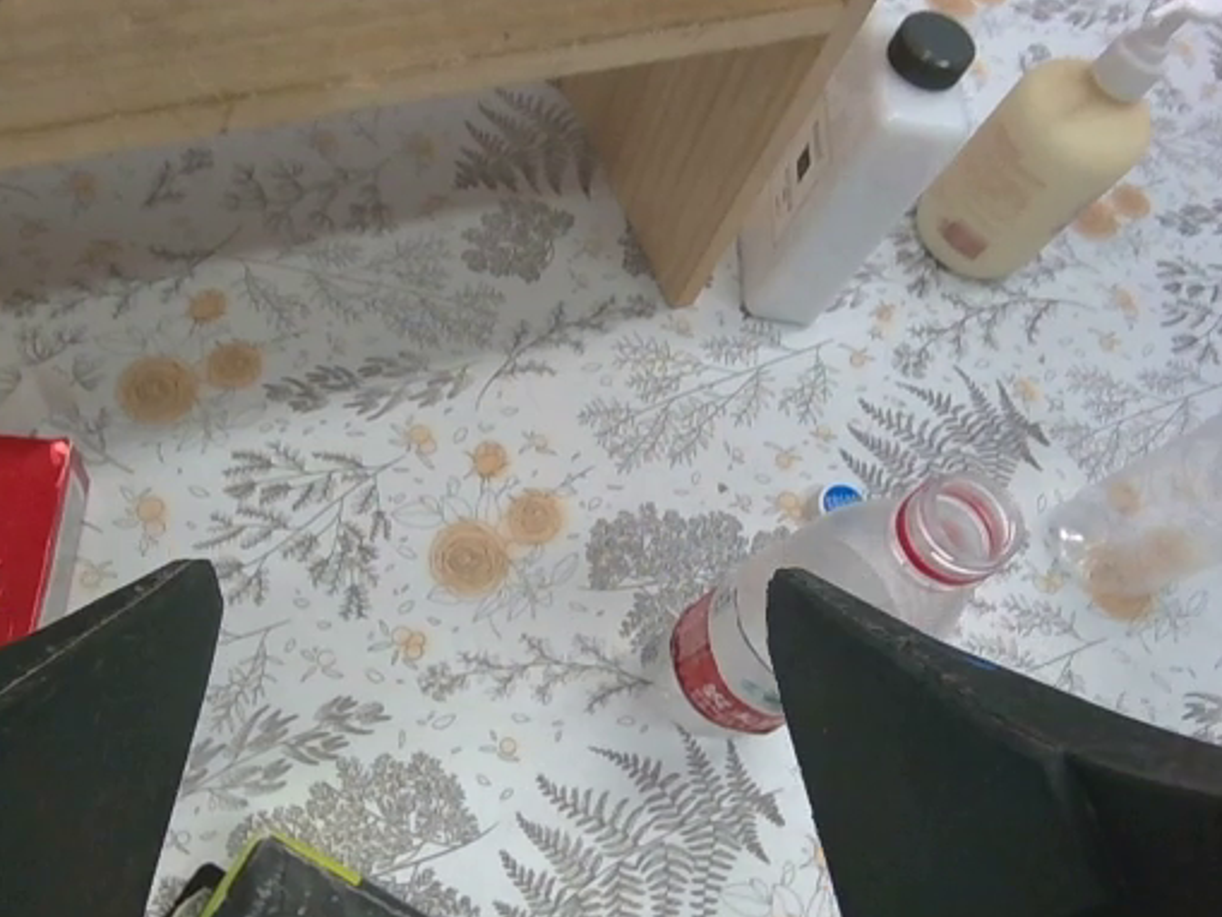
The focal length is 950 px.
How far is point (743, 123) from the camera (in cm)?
43.9
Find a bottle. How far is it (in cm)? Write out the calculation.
Position in the image: (1069, 128)
Opposite edges: (1030, 72), (1127, 169)
Apparent size = sqrt((1127 - 1030)^2 + (169 - 72)^2) = 137 px
Real size: about 7.3 cm
Distance = focal length * real size / apparent size = 950 * 7.3 / 137 = 50.6 cm
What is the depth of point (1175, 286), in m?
0.620
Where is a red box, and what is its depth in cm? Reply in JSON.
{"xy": [22, 517], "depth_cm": 39.9}
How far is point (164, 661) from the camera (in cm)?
12.8
